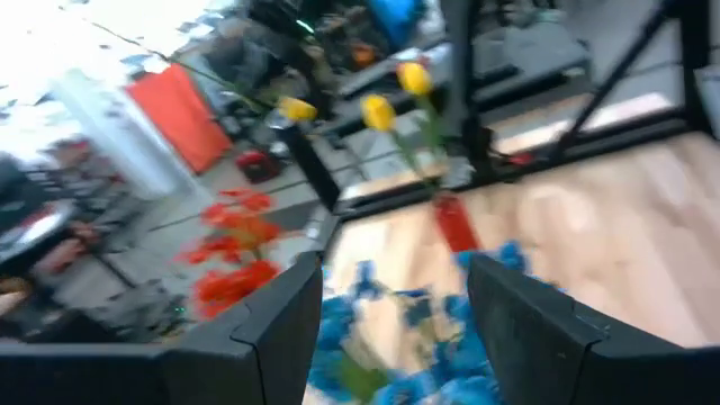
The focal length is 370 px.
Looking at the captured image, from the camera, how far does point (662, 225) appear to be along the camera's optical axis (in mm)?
504

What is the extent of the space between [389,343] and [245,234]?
0.929ft

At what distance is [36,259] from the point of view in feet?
8.43

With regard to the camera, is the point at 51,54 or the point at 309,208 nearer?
the point at 309,208

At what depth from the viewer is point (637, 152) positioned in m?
0.64

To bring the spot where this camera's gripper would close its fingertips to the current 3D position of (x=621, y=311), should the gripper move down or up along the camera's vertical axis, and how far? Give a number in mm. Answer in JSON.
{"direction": "down", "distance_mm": 109}

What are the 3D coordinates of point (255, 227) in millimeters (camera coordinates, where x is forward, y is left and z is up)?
(445, 131, -27)

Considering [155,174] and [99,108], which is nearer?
[99,108]

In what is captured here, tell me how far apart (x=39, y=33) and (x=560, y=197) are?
6050 millimetres

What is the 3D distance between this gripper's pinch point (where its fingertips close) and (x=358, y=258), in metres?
0.68

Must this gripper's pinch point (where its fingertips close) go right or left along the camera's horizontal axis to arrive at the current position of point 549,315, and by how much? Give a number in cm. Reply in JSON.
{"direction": "right", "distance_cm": 2.5}

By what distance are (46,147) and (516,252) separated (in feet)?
20.22

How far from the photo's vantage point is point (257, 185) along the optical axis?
4335mm

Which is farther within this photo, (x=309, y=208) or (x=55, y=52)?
(x=55, y=52)

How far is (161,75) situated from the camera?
5.14m

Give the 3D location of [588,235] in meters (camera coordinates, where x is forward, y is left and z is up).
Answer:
(0.551, -0.344, -0.045)

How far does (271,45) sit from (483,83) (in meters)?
0.71

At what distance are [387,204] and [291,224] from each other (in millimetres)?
2311

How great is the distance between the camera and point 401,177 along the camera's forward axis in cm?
96.6

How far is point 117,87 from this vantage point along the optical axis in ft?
16.06

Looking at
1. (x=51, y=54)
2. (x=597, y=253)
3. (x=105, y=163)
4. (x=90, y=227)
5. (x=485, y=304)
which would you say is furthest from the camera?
(x=105, y=163)

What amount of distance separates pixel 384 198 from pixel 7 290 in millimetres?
2953

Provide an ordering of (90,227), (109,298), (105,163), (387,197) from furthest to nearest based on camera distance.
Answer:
1. (105,163)
2. (109,298)
3. (90,227)
4. (387,197)

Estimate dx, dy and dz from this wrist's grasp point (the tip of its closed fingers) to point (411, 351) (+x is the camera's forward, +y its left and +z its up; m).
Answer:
(0.425, -0.060, -0.195)

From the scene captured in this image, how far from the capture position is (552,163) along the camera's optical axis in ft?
2.32

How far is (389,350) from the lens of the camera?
1.817ft

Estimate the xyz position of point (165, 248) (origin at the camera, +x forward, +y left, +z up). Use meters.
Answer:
(4.049, 2.206, -0.472)
